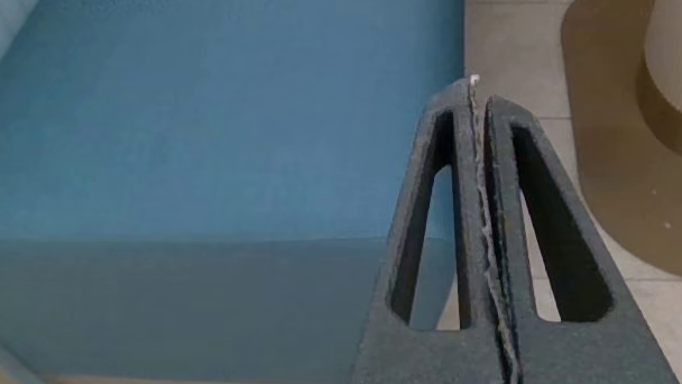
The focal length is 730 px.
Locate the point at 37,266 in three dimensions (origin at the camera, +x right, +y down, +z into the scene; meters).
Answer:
(-0.265, 0.063, 0.673)

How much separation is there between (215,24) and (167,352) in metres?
0.349

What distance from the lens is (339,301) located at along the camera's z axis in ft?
2.306

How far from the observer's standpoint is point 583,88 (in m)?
1.321

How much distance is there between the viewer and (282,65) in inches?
29.10

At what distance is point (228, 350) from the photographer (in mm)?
806

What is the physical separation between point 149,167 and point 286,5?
0.249 metres

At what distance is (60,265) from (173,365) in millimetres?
227

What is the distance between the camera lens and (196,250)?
0.638 m

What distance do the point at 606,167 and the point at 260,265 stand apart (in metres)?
0.761

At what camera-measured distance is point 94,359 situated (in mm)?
826

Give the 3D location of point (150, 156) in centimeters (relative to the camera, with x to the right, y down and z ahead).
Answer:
(-17.2, -3.3, 67.9)

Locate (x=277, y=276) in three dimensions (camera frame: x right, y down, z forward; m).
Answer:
(-0.057, 0.073, 0.667)

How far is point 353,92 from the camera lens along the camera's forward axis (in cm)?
70.2

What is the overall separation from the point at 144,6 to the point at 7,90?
16.9 centimetres

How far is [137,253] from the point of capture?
2.122 ft

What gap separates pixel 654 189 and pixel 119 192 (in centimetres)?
86.9

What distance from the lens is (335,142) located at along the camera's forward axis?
668 millimetres
